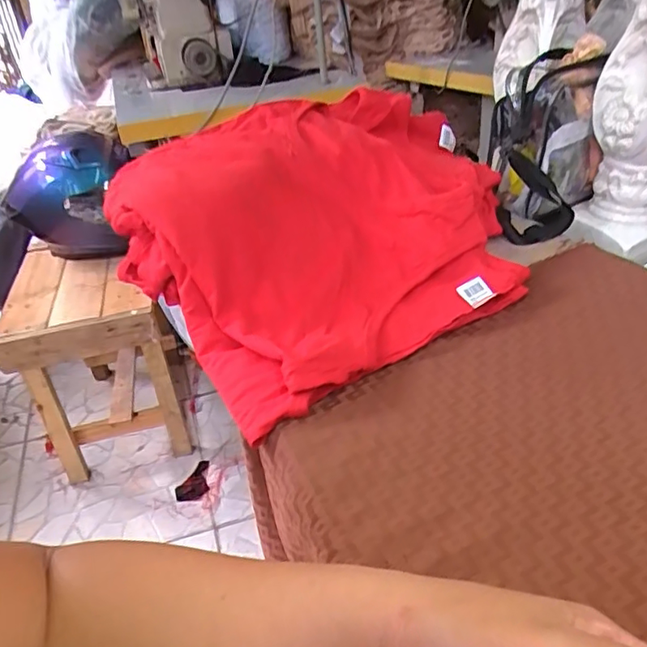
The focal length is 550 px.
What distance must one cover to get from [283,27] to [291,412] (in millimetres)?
1092

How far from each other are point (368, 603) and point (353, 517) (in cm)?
18.8

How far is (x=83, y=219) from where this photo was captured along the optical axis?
121.4 centimetres

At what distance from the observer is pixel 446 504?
407 mm

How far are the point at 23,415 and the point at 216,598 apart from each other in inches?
58.14

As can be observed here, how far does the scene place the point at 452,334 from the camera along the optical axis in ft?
1.89

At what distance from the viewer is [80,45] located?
1.39 metres

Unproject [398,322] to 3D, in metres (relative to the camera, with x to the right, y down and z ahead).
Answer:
(0.079, -0.001, 0.580)

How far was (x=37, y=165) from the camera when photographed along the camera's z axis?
46.90 inches

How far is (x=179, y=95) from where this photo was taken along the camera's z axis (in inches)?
49.95

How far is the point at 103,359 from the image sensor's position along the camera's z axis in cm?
150.1

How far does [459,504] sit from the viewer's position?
0.41m

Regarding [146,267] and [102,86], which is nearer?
[146,267]

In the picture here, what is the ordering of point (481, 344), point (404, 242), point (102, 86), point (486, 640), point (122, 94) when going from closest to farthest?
point (486, 640) < point (481, 344) < point (404, 242) < point (122, 94) < point (102, 86)

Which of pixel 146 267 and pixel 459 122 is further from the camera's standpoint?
pixel 459 122

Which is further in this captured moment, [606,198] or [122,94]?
[122,94]

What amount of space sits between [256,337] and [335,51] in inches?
40.72

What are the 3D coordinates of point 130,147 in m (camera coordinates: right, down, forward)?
(-0.388, -0.355, 1.106)

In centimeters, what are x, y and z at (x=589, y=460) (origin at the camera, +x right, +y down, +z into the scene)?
(20.9, 10.7, 43.2)

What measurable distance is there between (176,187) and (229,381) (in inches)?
9.44

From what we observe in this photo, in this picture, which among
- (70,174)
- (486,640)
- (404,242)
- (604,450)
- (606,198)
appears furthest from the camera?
(70,174)

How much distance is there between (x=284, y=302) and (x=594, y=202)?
0.51 m

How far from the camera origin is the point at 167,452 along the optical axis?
1.35 metres
